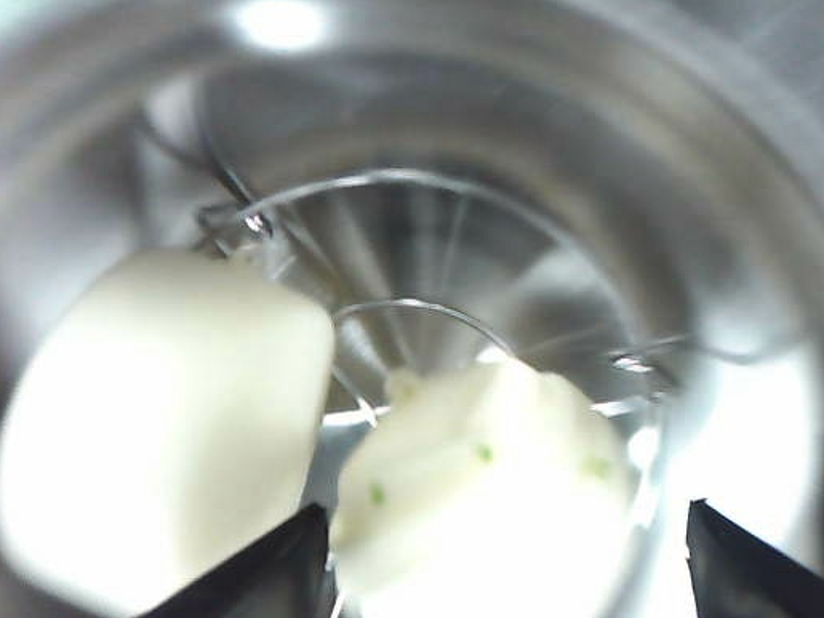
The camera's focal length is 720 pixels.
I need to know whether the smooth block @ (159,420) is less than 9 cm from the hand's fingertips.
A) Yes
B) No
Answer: A
